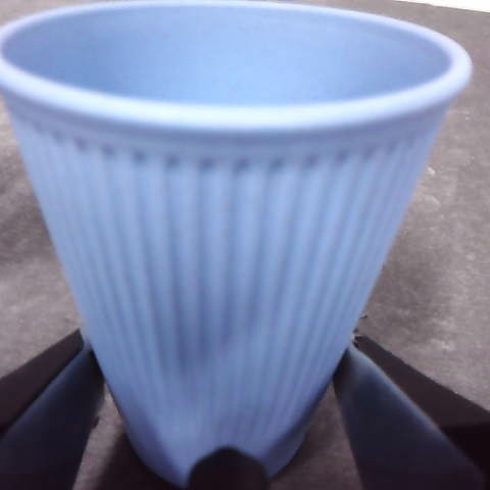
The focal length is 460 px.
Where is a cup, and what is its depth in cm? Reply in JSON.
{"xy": [223, 235], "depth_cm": 6.0}
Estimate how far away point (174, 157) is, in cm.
5.3
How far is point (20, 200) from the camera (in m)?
0.222
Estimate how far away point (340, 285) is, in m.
0.072
